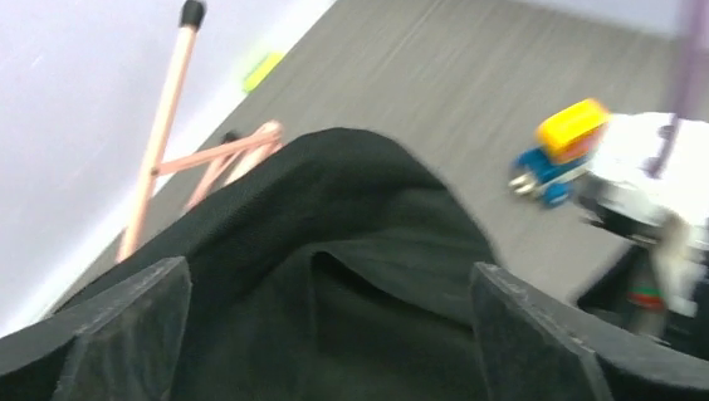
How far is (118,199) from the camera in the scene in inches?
27.29

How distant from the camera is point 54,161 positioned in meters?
0.599

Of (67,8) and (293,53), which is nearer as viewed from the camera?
(67,8)

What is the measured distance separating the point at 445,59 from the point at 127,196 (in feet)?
1.488

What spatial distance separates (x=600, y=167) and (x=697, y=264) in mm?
70

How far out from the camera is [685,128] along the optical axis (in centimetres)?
22.1

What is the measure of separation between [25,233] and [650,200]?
628mm

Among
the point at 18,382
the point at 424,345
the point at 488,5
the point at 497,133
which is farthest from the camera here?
the point at 488,5

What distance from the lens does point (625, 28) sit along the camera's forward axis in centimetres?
68.1

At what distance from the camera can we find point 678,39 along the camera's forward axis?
65.3cm

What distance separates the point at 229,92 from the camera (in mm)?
760

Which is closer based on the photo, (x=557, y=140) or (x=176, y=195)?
(x=557, y=140)

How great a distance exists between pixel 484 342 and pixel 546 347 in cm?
4.0

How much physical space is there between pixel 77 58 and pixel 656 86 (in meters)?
0.644

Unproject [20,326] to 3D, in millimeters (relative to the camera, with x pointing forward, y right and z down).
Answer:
(639, -405, 153)

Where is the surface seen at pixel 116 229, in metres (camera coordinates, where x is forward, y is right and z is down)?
(0.692, -0.309, 0.038)

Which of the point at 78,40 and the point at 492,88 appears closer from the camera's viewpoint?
the point at 78,40

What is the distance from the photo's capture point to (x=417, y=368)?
0.869 ft

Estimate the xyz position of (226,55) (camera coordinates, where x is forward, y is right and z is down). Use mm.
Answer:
(741, -176, -199)

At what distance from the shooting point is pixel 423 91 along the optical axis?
0.696m

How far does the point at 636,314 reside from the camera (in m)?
0.241

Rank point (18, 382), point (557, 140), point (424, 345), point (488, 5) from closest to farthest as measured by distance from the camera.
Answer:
point (18, 382) < point (424, 345) < point (557, 140) < point (488, 5)

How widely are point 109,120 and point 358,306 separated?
1.643ft
